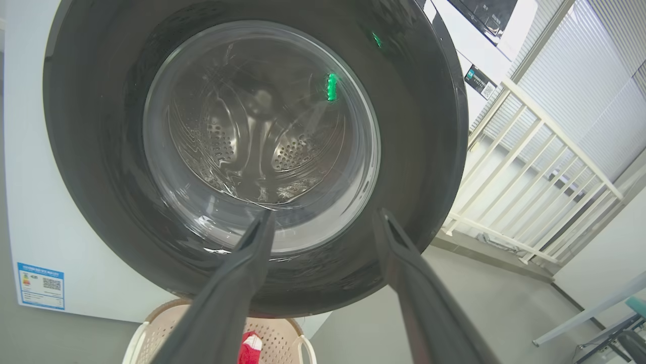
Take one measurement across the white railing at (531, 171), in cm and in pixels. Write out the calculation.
True size ≈ 81.7 cm
Endpoints: (469, 234), (566, 136)
Size in the image = √((566 − 469)² + (234 − 136)²) = 138 px
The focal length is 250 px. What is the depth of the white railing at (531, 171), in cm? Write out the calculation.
Depth = focal length × true size / size in the image = 250 × 81.7 / 138 = 148.0 cm
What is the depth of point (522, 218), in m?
1.720
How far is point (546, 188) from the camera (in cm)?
161.0
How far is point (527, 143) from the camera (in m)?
1.403
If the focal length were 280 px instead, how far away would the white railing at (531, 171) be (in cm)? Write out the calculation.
Depth = focal length × true size / size in the image = 280 × 81.7 / 138 = 165.8 cm
